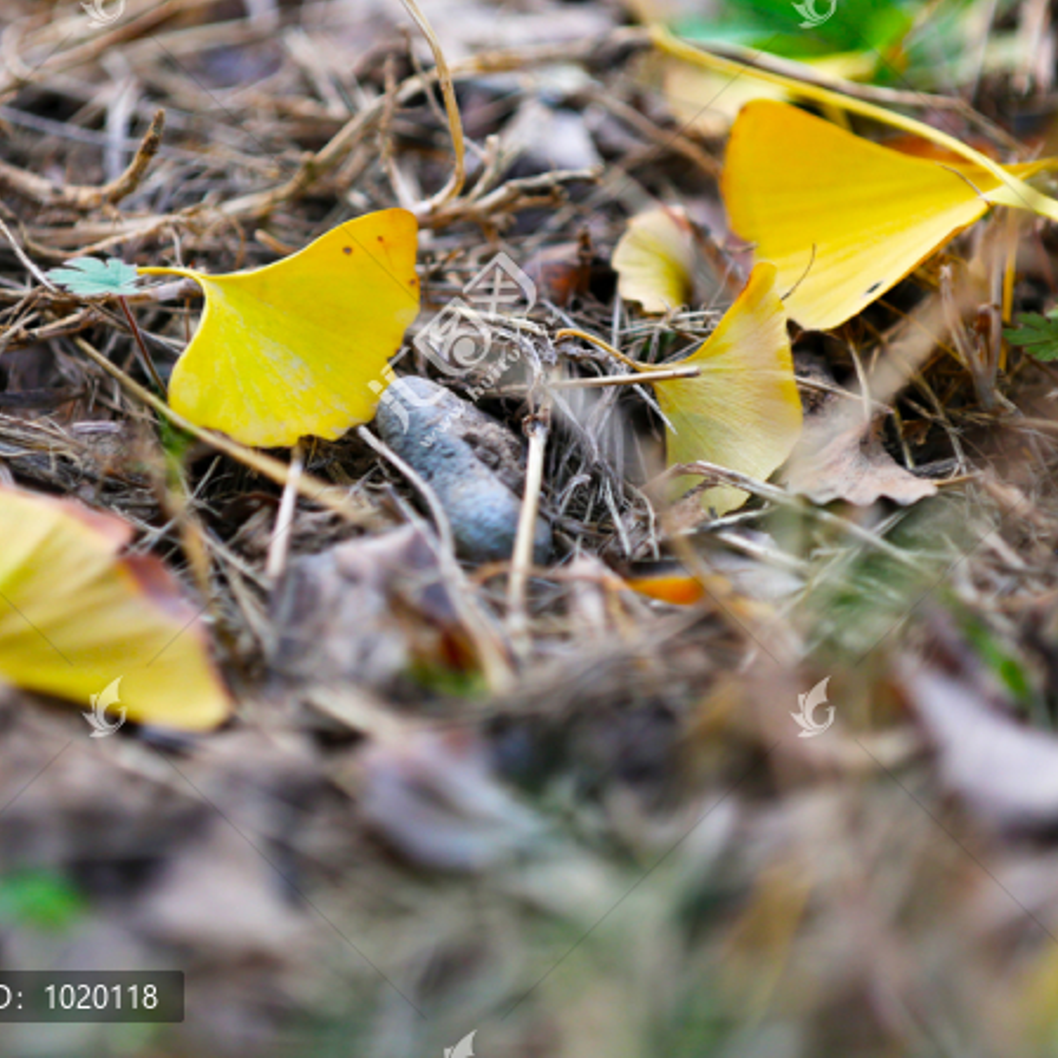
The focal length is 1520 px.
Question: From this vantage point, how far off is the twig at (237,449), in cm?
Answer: 18.4 cm

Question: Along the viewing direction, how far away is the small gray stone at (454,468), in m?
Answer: 0.184 m

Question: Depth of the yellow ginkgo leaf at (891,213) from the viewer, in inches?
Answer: 7.6 in

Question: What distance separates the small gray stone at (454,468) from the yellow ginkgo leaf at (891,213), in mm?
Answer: 64 mm

